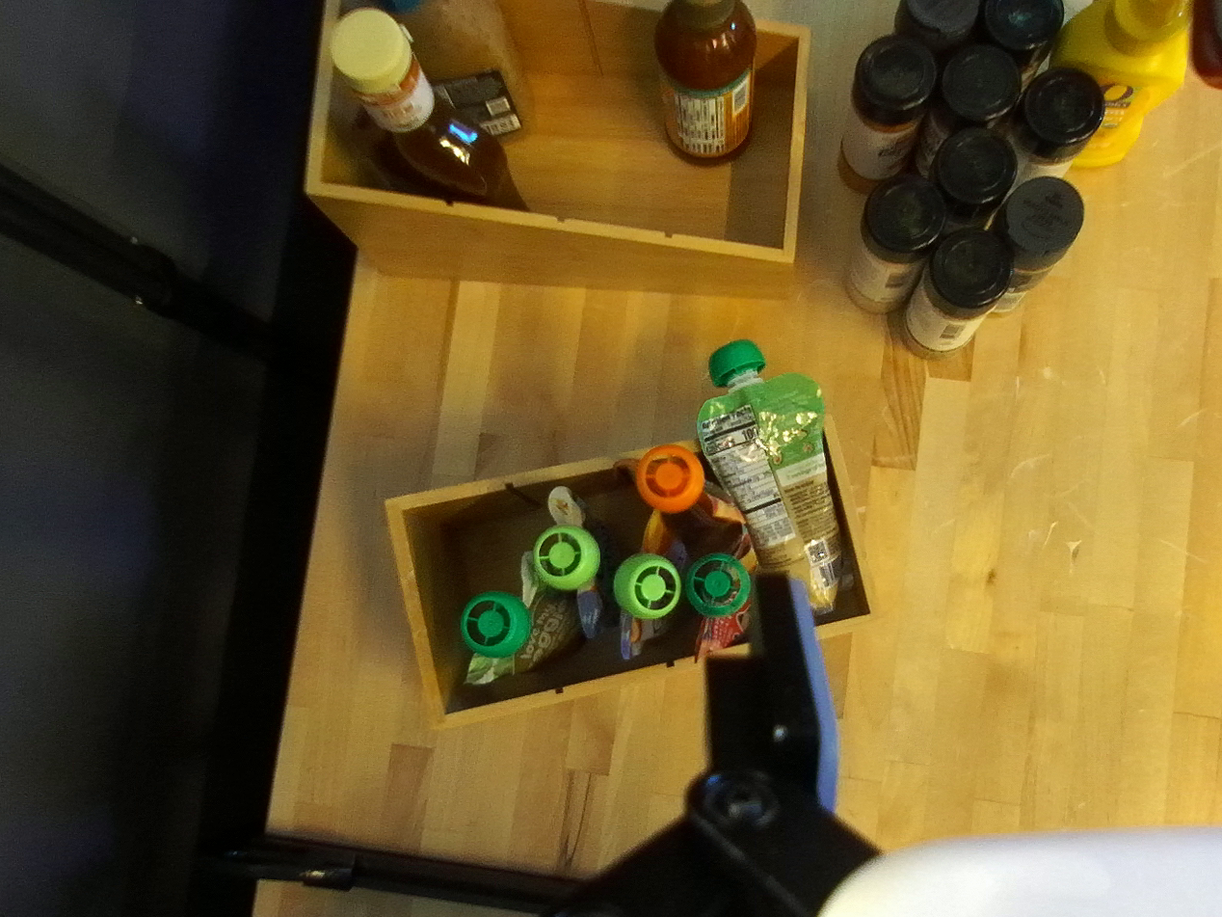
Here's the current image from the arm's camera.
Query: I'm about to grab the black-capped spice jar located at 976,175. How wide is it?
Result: About 4 centimeters
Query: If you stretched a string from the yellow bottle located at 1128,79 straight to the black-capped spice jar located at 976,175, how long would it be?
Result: About 10 centimeters
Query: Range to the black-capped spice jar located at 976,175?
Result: About 55 centimeters
